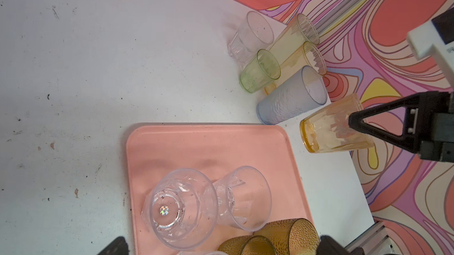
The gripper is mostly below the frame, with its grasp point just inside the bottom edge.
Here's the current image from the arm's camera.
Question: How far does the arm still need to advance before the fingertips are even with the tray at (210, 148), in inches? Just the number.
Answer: 10.2

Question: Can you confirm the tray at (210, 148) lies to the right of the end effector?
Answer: no

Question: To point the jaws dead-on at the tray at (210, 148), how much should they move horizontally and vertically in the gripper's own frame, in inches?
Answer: left by 0.9, down by 3.8

